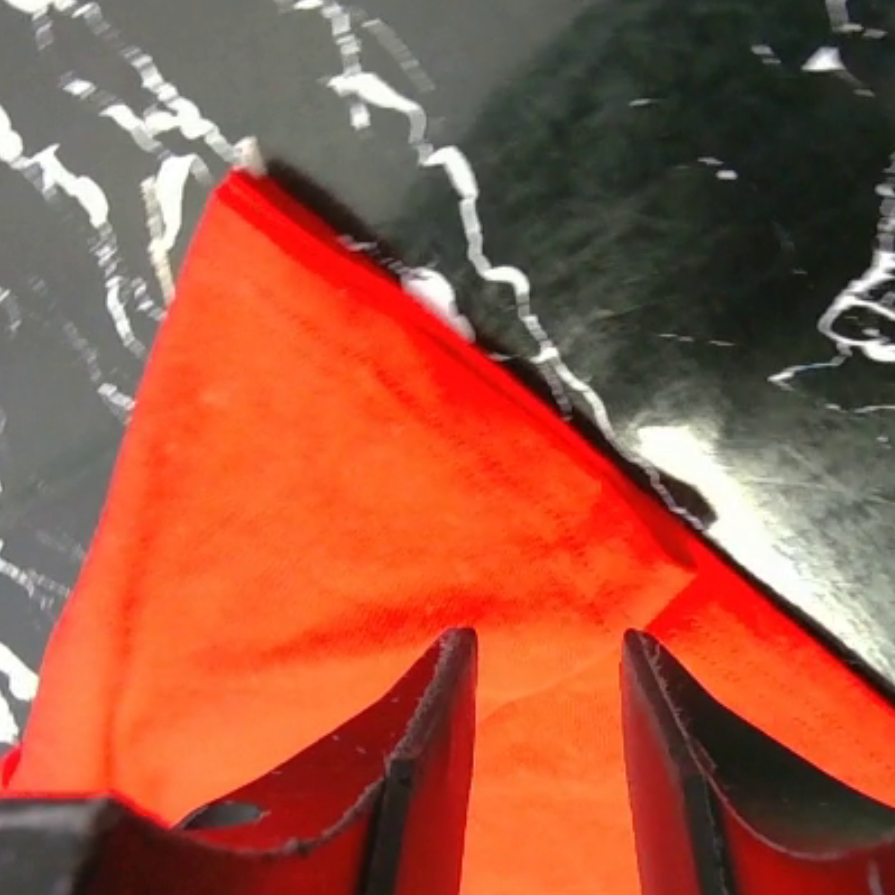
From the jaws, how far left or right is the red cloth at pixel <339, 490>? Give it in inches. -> Looks like 1.9 inches to the left.
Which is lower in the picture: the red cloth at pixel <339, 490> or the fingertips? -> In the picture, the fingertips appear lower than the red cloth at pixel <339, 490>.
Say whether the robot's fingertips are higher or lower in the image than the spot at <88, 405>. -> The robot's fingertips are lower in the image.
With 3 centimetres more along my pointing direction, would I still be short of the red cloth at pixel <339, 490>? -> Yes
